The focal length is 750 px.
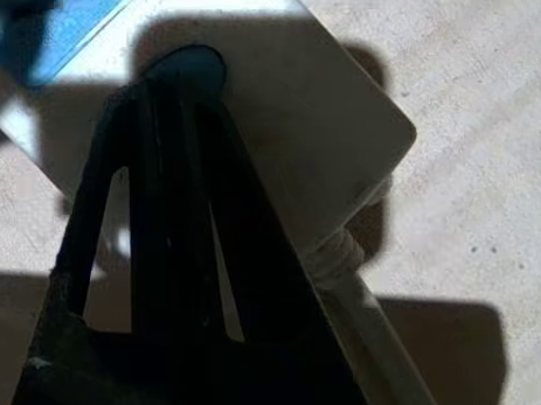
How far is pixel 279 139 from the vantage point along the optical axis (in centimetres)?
11.4

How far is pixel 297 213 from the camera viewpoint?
0.117 meters

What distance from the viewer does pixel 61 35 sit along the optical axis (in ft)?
0.348

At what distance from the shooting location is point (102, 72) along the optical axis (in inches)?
4.22

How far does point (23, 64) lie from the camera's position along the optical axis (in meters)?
0.106

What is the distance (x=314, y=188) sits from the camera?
11.7 centimetres

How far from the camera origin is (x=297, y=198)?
0.116 metres

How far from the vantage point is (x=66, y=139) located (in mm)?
109

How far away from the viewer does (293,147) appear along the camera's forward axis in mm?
115

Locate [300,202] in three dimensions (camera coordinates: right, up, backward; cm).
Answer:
(0.4, 0.0, -11.7)
